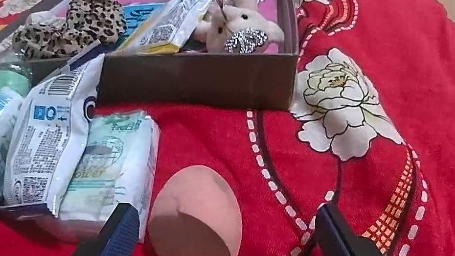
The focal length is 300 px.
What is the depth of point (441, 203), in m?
0.13
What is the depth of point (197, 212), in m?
0.11
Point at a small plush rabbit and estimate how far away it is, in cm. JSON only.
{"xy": [240, 23], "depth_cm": 19.2}
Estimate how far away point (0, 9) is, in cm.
36.6
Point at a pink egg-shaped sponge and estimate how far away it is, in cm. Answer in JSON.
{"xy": [193, 226], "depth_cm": 11.1}
